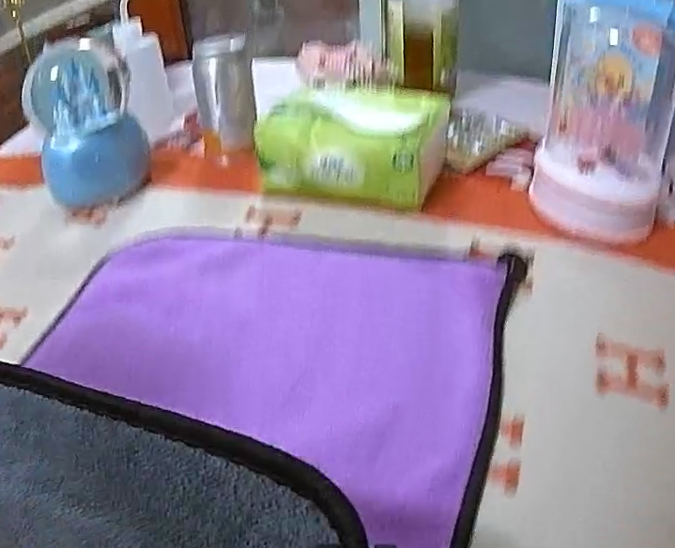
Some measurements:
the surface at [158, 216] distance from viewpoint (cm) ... 46.8
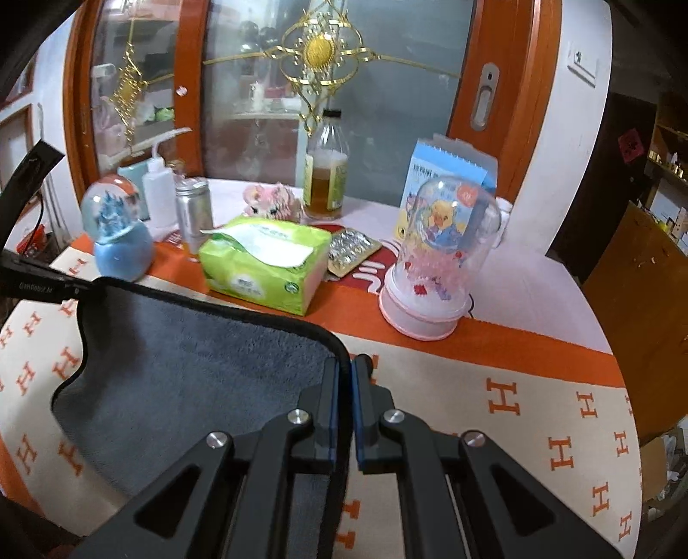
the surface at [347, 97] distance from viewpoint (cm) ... 44.9
